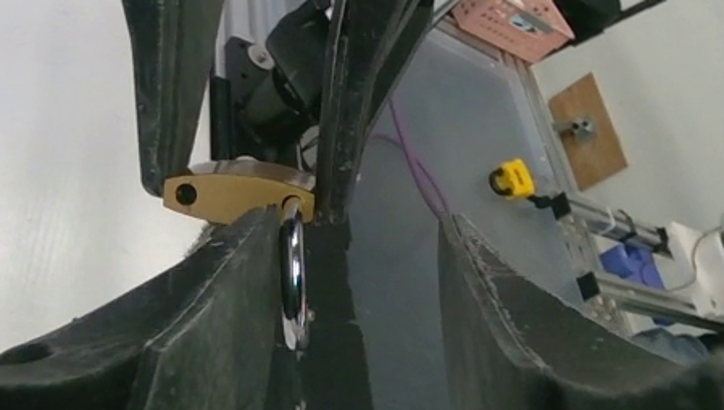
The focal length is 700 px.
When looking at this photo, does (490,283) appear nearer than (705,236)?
Yes

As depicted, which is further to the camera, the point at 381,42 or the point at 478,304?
the point at 381,42

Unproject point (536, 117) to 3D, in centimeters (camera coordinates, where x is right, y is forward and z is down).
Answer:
(26.9, 106.4, -13.6)

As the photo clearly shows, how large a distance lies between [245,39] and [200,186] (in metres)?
0.56

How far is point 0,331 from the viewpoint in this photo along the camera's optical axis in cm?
43.0

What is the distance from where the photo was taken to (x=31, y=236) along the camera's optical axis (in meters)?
0.47

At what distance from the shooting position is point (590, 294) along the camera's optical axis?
88.5cm

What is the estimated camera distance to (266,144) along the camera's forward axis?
2.043ft

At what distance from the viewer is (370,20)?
161 mm

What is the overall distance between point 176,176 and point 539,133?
92.9 centimetres

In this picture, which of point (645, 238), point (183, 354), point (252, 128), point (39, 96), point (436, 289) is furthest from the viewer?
point (645, 238)

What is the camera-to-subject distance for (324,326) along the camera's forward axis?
0.59 metres

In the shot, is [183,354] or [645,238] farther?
[645,238]

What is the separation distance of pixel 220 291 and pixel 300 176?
0.278ft

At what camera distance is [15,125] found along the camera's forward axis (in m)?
0.50

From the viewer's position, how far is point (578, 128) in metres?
2.83

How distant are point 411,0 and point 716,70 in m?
2.62

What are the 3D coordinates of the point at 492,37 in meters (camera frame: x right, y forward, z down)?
(0.205, 1.074, -0.262)

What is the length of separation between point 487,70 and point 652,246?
37.0 centimetres

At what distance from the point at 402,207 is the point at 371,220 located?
2.12 inches

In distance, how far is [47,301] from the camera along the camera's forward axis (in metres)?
0.46

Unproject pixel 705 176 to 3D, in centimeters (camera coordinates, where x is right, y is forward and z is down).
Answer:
(119.6, 239.0, -9.8)

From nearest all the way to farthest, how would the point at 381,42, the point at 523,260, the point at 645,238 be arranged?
the point at 381,42, the point at 523,260, the point at 645,238
